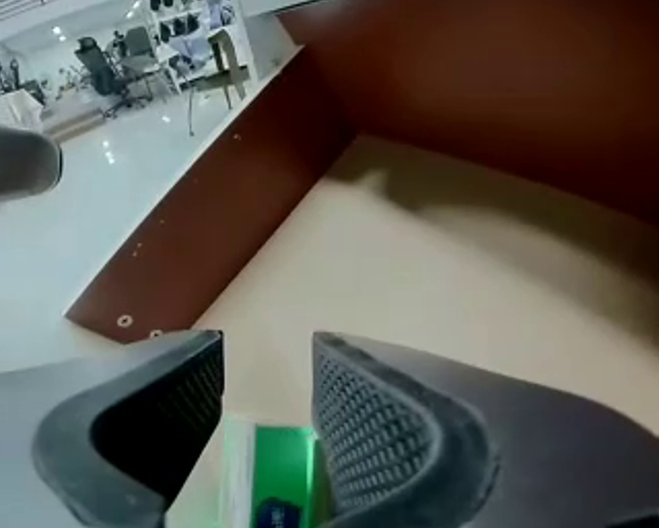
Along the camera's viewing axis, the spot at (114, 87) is 9 ft out.
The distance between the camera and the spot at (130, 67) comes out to 9 ft.
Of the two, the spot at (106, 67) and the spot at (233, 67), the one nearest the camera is the spot at (233, 67).
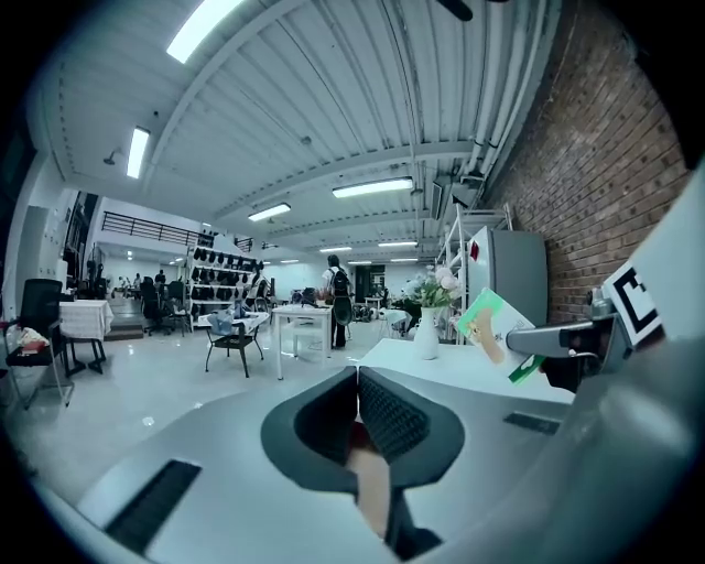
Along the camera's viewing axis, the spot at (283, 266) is 15 ft out.
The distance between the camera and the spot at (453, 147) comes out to 5 ft.
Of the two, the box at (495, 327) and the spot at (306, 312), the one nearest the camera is the box at (495, 327).
